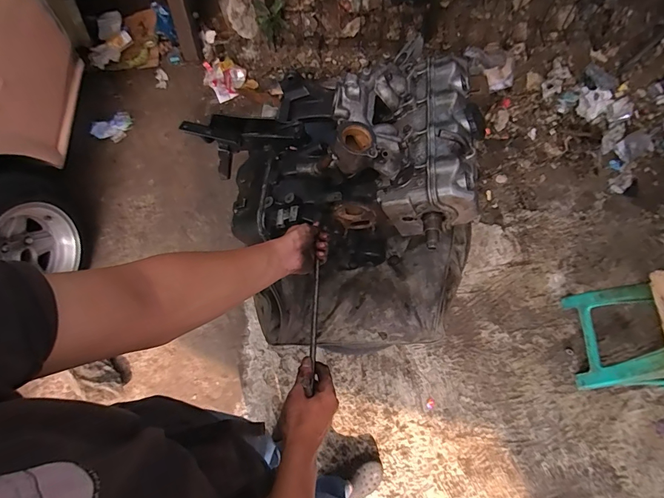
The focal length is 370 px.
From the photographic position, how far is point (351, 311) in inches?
32.18

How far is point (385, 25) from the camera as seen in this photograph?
1552 mm

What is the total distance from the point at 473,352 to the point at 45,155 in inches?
62.17

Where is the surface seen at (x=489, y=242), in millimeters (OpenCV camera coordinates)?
(615, -27, 1438)

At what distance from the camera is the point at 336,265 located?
85.5 cm

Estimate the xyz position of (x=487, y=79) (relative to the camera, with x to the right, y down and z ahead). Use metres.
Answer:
(0.639, -0.698, 1.518)

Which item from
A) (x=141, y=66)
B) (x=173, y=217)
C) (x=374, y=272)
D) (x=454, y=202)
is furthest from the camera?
(x=141, y=66)

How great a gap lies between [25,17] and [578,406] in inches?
82.96

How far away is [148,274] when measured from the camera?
38.7cm

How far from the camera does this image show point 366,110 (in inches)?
24.91

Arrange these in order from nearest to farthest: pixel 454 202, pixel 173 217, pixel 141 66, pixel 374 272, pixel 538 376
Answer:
pixel 454 202
pixel 374 272
pixel 538 376
pixel 173 217
pixel 141 66

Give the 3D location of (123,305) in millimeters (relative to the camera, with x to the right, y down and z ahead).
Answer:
(-199, 53, 352)

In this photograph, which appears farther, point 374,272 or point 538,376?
point 538,376

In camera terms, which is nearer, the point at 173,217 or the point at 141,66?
the point at 173,217

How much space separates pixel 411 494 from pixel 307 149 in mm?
1106

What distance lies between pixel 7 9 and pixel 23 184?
472 mm

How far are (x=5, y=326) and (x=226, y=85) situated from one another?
1.63 meters

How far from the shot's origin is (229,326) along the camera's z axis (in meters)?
1.33

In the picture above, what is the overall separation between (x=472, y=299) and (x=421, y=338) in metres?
0.65

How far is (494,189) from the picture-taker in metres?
1.50

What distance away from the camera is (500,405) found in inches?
49.48

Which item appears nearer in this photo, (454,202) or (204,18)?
(454,202)

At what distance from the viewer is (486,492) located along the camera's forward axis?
116.7 cm
